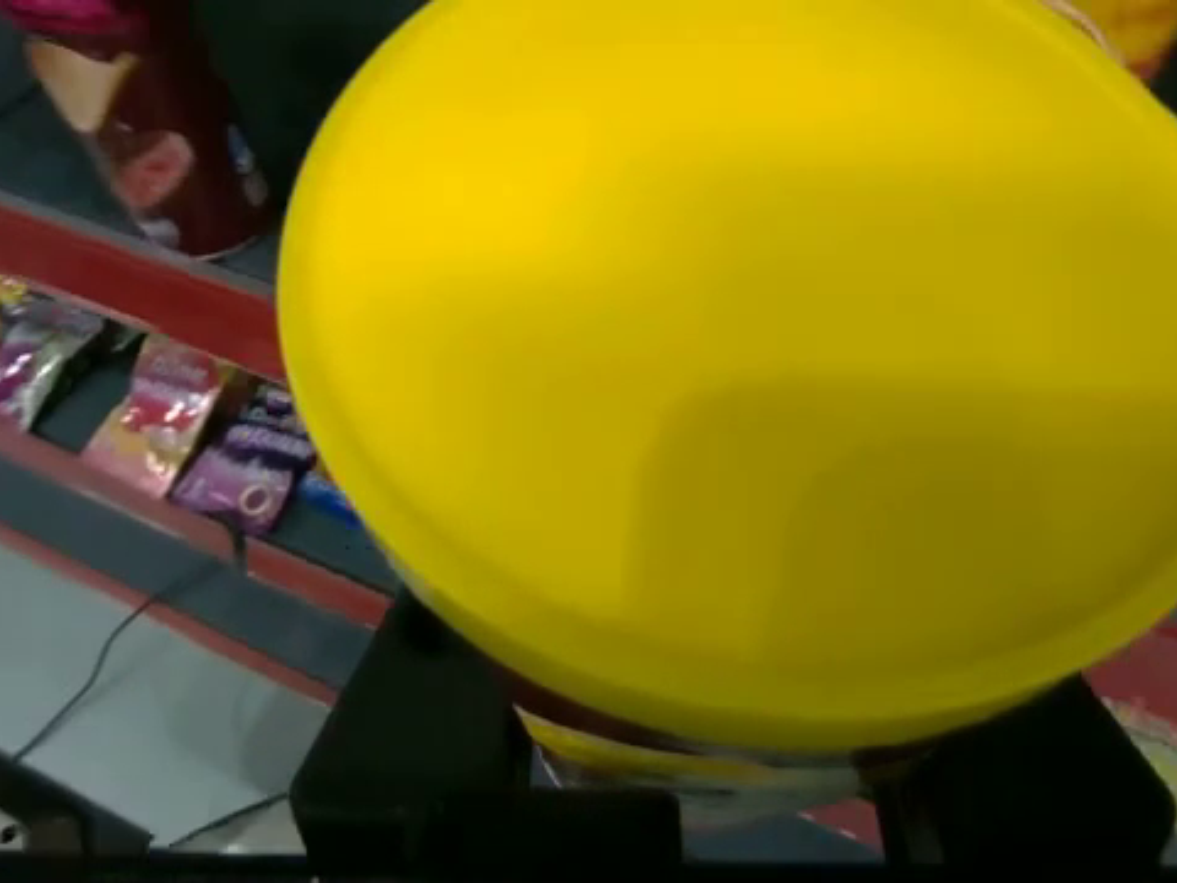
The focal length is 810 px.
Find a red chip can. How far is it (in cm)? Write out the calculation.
Position in the image: (116, 52)
Edges: (85, 141), (209, 72)
Span in the image = √((209 - 85)² + (141 - 72)²) = 142 px
Real span ≈ 5.6 cm
Depth = focal length · real span / span in the image = 810 · 5.6 / 142 = 31.9 cm
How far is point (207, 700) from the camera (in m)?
1.198
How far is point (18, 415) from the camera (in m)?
0.863
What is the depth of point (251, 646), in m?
1.116
